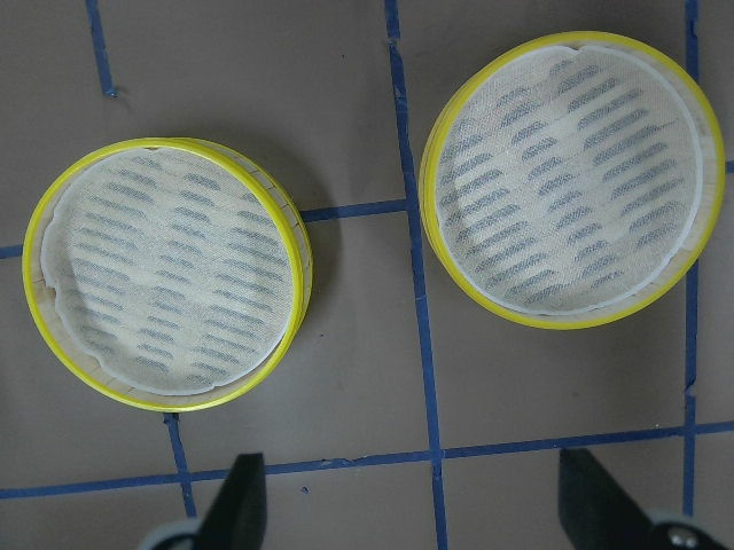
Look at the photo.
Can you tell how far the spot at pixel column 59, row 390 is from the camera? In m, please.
Roughly 0.504 metres.

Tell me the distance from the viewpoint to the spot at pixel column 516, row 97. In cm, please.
Close to 41.4 centimetres.

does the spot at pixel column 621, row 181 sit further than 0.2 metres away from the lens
yes

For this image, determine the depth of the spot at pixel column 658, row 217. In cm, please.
Roughly 42.9 centimetres.

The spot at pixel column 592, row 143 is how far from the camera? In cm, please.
About 42.2 centimetres from the camera.

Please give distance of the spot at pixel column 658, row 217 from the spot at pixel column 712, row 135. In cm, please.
Around 7.2 centimetres, point to point.

